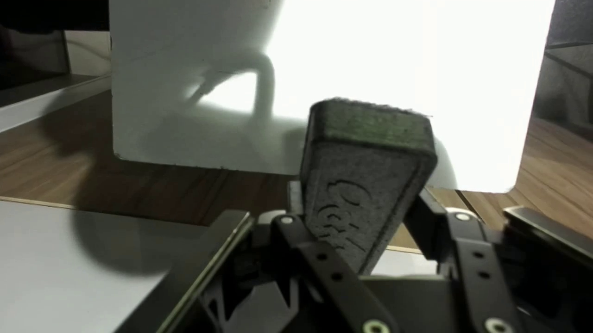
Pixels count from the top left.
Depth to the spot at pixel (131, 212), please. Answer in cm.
47.1 centimetres
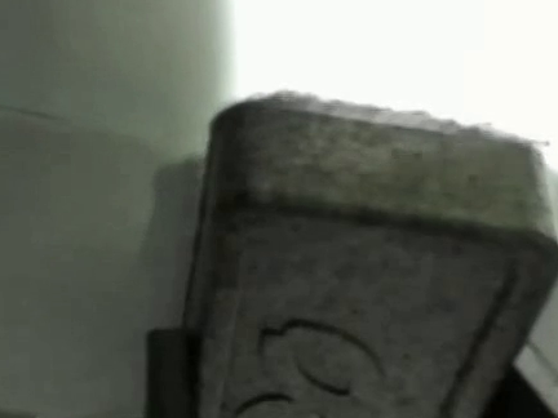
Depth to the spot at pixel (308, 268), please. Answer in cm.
13.4 centimetres
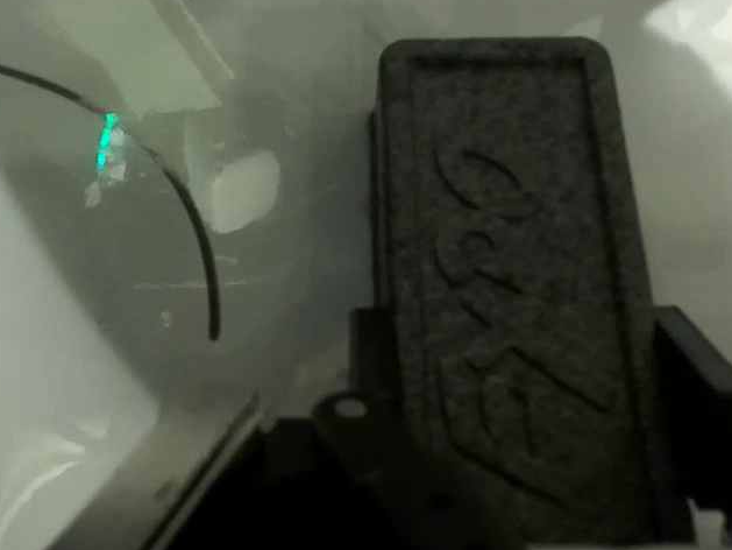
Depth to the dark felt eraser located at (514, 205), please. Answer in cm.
16.2 centimetres
